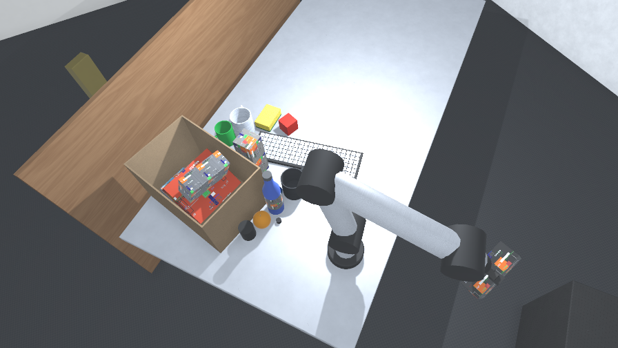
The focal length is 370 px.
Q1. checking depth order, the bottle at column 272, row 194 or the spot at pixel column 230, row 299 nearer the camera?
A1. the bottle at column 272, row 194

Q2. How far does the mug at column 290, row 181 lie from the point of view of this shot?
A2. about 1.41 m

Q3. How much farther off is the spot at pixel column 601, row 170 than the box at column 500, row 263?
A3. about 1.15 m

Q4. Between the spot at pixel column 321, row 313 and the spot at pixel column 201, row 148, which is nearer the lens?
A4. the spot at pixel column 321, row 313

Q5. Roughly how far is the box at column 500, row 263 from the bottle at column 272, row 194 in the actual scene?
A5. about 0.70 m

